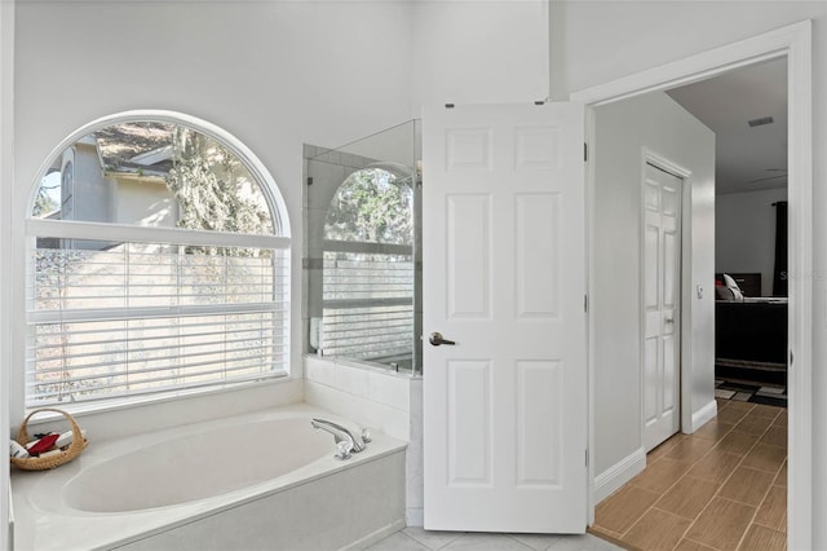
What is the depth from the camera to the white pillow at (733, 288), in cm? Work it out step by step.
Edge pixels: (724, 273), (742, 301)
Actual span across the view ≈ 40.4 cm
Apparent span = √((742 - 724)² + (301 - 273)²) = 33 px
Focal length ≈ 480 px
Depth = focal length × actual span / apparent span = 480 × 40.4 / 33 = 587.6 cm
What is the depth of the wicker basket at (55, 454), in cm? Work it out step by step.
Edge pixels: (14, 441), (87, 441)
Actual span across the view ≈ 30.9 cm
Apparent span = 87 - 14 = 73 px
Depth = focal length × actual span / apparent span = 480 × 30.9 / 73 = 203.2 cm
